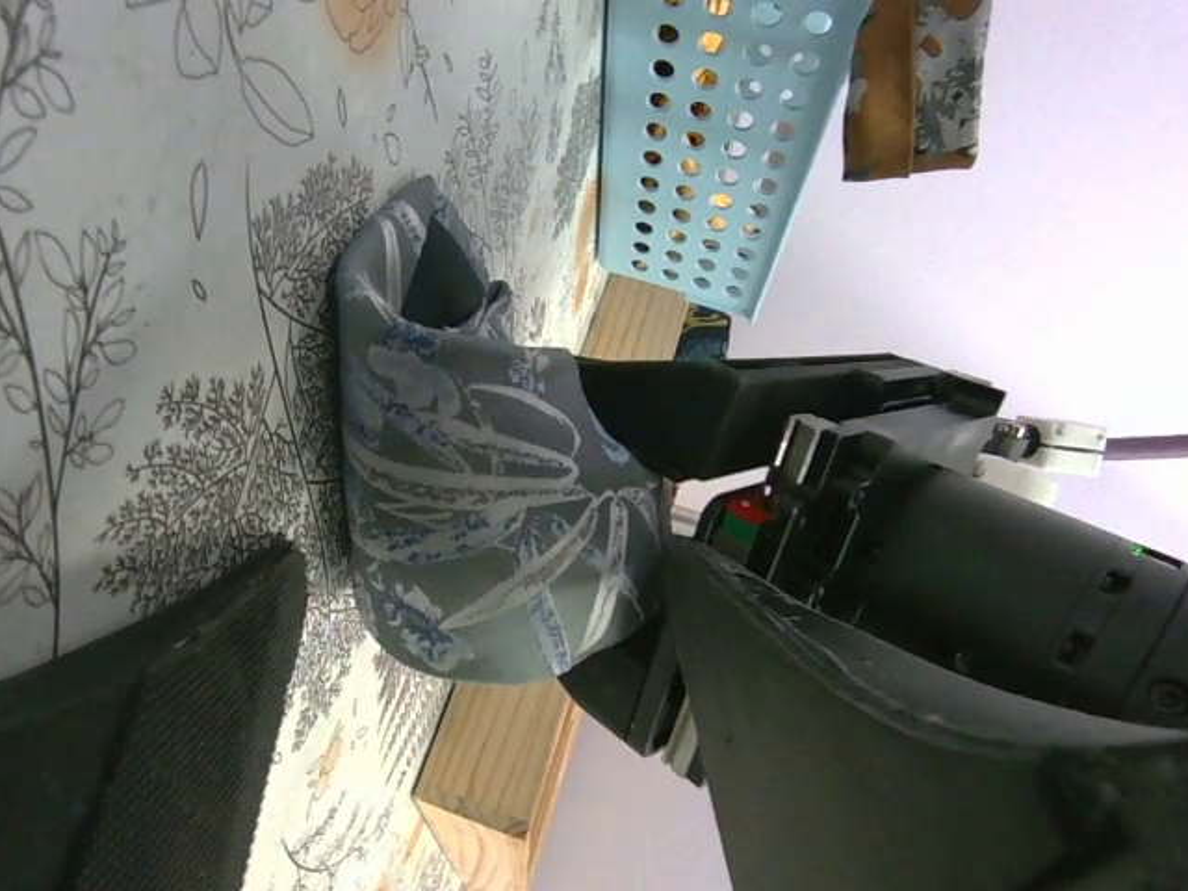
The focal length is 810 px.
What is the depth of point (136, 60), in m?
0.082
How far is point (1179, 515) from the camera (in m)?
0.652
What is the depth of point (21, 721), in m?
0.063
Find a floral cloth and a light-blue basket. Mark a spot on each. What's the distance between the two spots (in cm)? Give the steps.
Floral cloth: pixel (912, 112), depth ≈ 22.0 cm
Light-blue basket: pixel (726, 69), depth ≈ 27.4 cm
Difference across the image ≈ 5.2 cm
Depth difference = 27.4 - 22.0 = 5.4 cm
Distance = √(difference across the image² + depth difference²) = √(5.2² + 5.4²) = 7.5 cm
